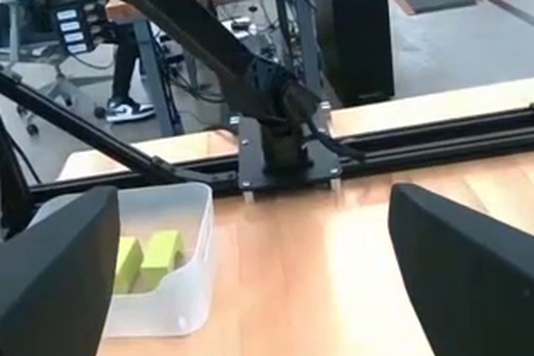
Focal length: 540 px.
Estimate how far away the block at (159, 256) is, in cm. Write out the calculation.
Actual span ~ 6.5 cm
Edge pixels: (134, 281), (180, 236)
Span in pixels = sqrt((180 - 134)**2 + (281 - 236)**2) = 64 px
Distance from the camera = focal length * actual span / span in pixels = 540 * 6.5 / 64 = 54.8 cm
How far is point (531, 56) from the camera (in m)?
2.73
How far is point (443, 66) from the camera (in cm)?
282.8
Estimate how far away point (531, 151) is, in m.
0.64
